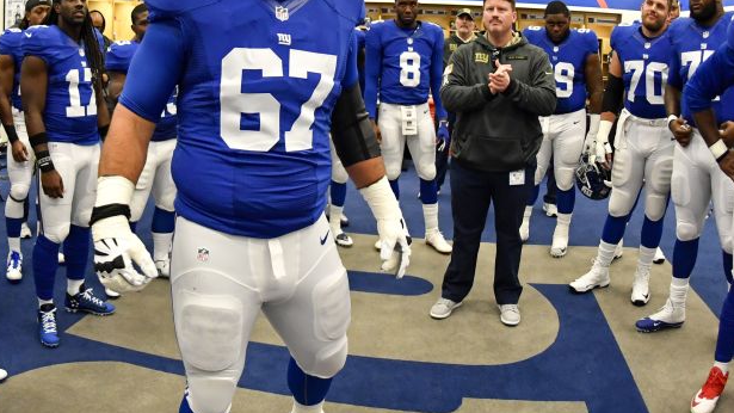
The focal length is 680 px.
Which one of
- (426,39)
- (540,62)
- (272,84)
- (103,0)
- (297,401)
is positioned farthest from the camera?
(103,0)

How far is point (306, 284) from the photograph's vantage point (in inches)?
79.6

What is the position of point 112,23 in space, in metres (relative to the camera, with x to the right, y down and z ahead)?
(-4.79, -3.44, 11.90)

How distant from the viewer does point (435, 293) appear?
4.56 meters

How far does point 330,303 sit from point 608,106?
153 inches

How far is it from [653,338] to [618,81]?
6.65ft

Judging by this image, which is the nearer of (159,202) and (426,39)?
(159,202)

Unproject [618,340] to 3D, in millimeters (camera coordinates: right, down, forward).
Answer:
(1291, 692, 3985)

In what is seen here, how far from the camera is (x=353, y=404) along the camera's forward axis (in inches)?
125

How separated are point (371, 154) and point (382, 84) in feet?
11.2

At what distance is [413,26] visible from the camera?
18.0ft

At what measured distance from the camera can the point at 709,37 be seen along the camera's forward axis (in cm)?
394

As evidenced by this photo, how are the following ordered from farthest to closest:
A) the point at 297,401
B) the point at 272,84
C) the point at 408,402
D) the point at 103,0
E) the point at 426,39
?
the point at 103,0 > the point at 426,39 > the point at 408,402 > the point at 297,401 > the point at 272,84

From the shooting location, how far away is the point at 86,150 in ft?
11.8

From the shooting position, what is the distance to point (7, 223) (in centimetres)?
412

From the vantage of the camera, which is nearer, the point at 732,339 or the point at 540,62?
the point at 732,339

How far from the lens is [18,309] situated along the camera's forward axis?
150 inches

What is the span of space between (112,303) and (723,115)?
11.4 ft

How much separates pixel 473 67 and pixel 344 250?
6.22 ft

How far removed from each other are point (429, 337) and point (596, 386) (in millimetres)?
837

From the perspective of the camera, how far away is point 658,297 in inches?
184

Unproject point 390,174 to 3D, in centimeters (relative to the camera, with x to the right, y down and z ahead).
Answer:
(16, -27, 569)

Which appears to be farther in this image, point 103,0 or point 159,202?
point 103,0
